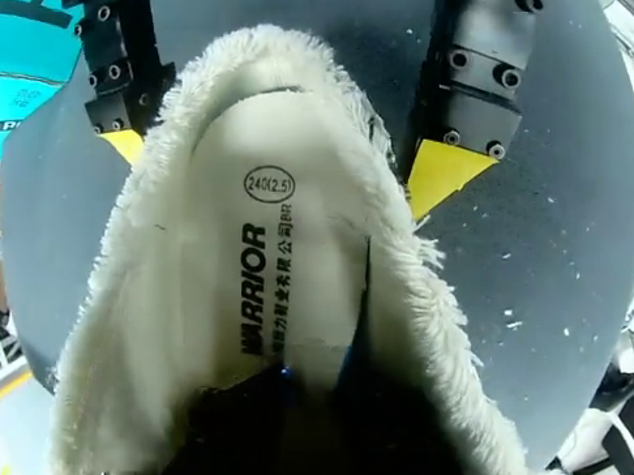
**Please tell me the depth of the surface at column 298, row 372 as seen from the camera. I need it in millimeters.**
92 millimeters

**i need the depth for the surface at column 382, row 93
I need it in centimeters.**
9.3 centimeters

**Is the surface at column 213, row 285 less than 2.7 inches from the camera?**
Nope

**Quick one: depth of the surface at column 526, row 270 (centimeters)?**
9.2 centimeters

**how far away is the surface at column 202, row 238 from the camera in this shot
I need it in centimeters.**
8.5 centimeters

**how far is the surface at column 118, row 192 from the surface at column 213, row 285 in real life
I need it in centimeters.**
8.7 centimeters

